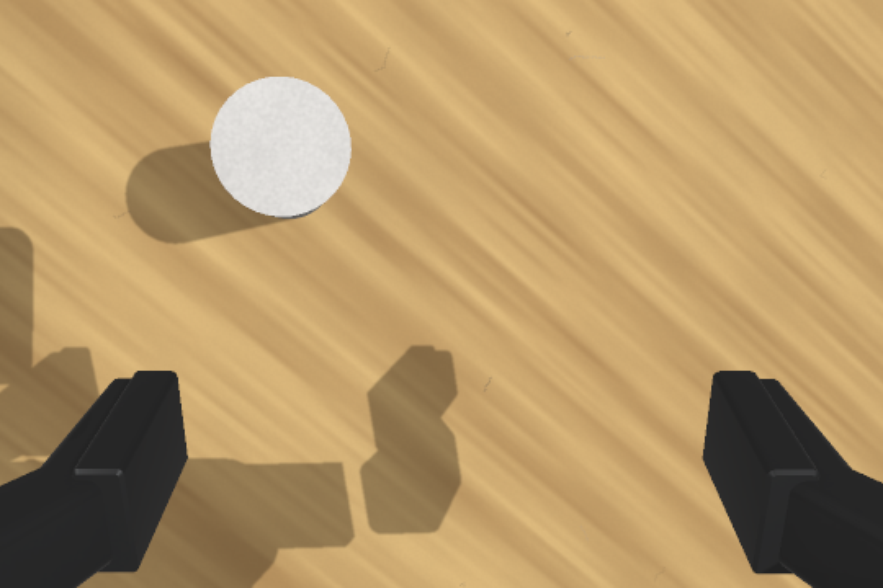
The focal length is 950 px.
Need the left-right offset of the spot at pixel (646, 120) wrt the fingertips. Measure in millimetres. About 53 millimetres right, I think.
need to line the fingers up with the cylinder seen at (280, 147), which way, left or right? Left, judging by the image.
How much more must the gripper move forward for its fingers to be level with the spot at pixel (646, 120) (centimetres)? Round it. Something like 13 centimetres.
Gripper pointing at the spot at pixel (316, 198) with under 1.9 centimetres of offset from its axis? no
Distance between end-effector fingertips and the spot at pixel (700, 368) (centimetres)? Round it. The gap is 14 centimetres.
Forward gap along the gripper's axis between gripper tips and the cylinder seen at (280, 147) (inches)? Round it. 1 inch.
